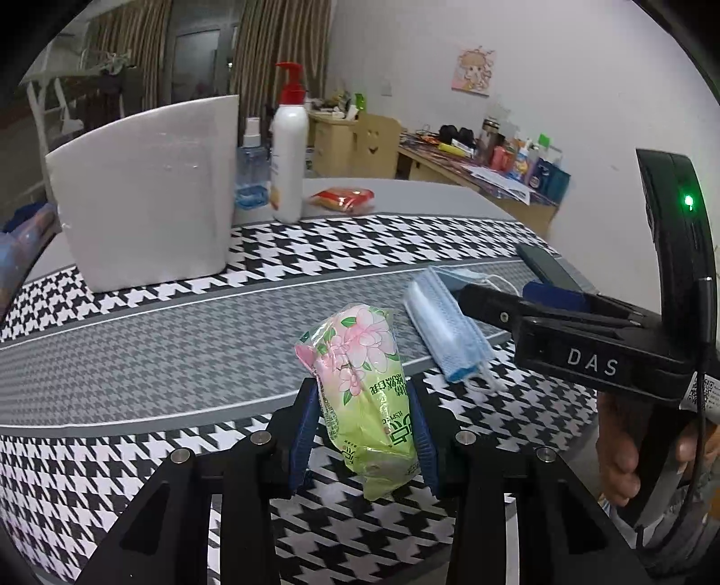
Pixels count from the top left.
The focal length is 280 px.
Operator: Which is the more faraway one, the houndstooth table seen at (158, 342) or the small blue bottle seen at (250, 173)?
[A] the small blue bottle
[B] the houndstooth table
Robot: [A]
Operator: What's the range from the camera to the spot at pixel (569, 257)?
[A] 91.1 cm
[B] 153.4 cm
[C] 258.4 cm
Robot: [A]
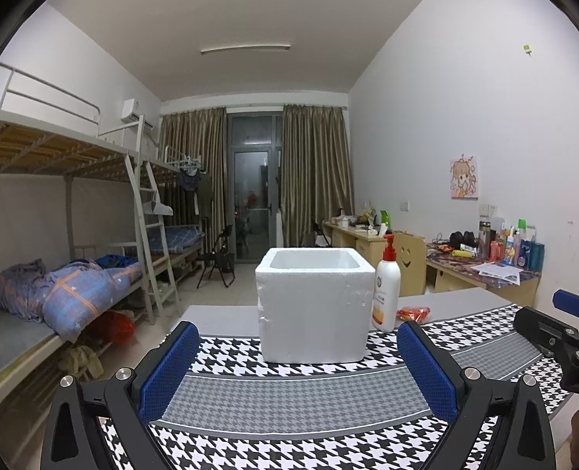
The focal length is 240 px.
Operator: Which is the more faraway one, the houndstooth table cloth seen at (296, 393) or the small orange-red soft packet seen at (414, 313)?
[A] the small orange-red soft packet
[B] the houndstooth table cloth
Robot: [A]
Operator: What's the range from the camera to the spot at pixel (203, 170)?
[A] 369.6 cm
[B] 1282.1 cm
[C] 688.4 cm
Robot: [A]
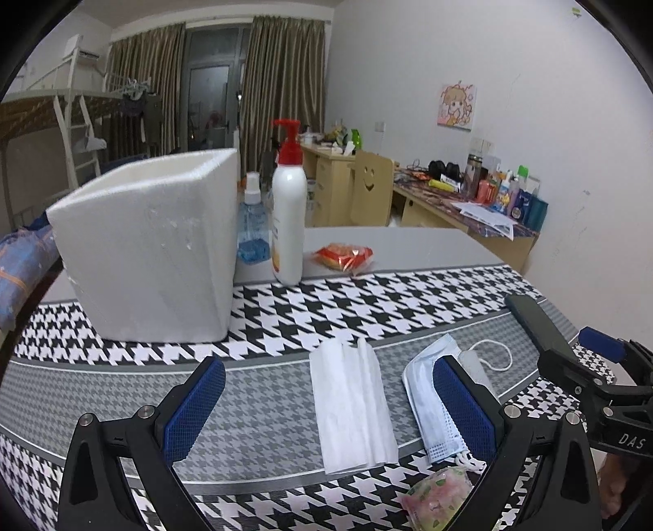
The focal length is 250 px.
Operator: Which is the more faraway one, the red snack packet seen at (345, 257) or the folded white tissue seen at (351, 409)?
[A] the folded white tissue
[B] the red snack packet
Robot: [B]
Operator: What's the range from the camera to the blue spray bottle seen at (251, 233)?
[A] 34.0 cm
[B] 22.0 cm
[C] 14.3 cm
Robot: [A]
